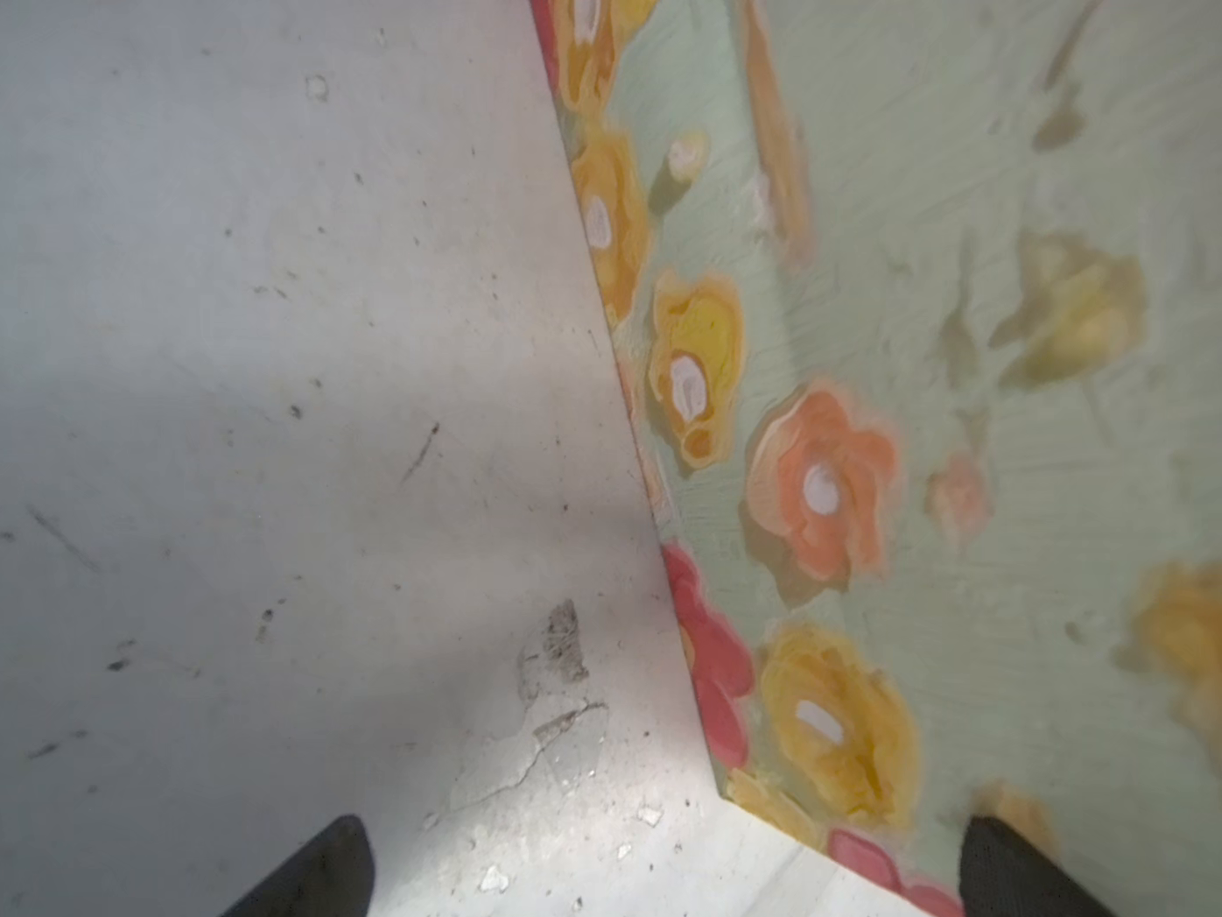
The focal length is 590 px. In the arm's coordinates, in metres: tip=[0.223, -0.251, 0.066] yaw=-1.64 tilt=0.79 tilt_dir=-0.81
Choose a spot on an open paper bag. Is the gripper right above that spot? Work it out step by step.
Open paper bag: at (1030, 454)
Going straight down, the gripper lands at: (545, 773)
Error right in the image: about 0.021 m
Error up in the image: about 0.056 m
Image right, in the arm's axes = (cos(yaw), sin(yaw)) = (cos(-1.64), sin(-1.64)) = (-0.069, -0.998)
Image up, in the arm's axes = (-sin(yaw), cos(yaw)) = (0.998, -0.069)
Move = error right * image right + error up * image up = 0.021 * (-0.069, -0.998) + 0.056 * (0.998, -0.069) = (0.054, -0.025) m
Goal = tip + move = (0.223, -0.251) + (0.054, -0.025) = (0.277, -0.276) m
Length of the move = sqrt(0.054^2 + (-0.025)^2) = 0.060 m
Lined up (within 0.02 m)? 0.060 >= 0.02, so no
